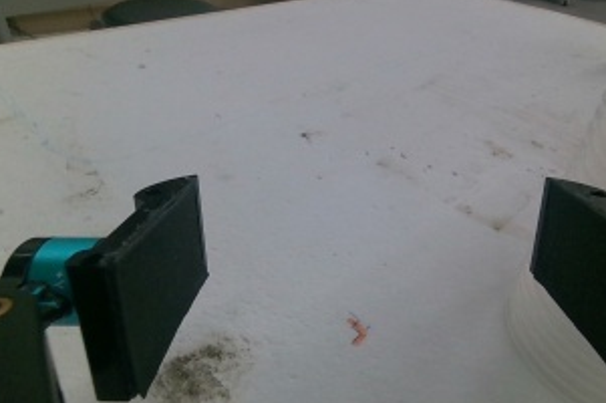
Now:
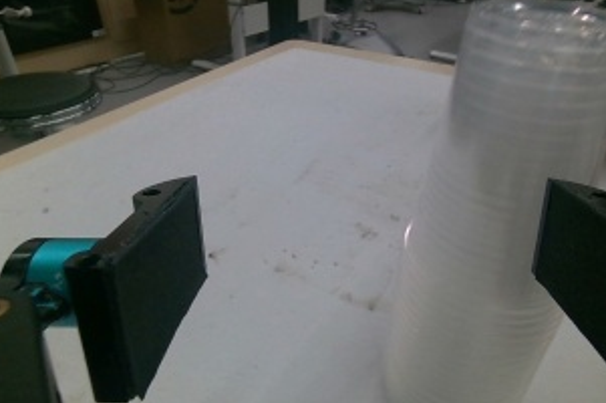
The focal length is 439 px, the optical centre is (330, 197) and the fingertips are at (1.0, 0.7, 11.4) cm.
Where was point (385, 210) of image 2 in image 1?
[525, 135]
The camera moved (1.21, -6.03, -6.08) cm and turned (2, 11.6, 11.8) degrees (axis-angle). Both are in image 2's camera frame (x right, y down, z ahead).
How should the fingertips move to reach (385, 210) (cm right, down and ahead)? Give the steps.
In image 1: (525, 135)
Lens distortion: small
With the camera's turn undone = (525, 135) rotated by (-2, -11.6, -11.8) degrees = (412, 127)
Disparity in y = 127 - 210 = -83 px
Pixels from centre = 127 - 197 = -70 px
Depth = (focal length * move down - pixels from centre * move ahead) / disparity = (439 * (-6.03) - (-70) * (-6.08)) / (-83) = (-2647.17 - 425.6) / (-83) = -3072.77 / (-83) = 37.0 cm
Right of the camera = (x - centre x) * depth / focal length = (385 - 330) * 37.0 / 439 = 4.6 cm
Down from the camera = (y - centre y) * depth / focal length = (210 - 197) * 37.0 / 439 = 1.1 cm
Offset = (right, down, depth) - fingertips = (4.6, 1.1, 37.0) - (1.0, 0.7, 11.4) = (3.6, 0.4, 25.6) cm
Between the fingers? no
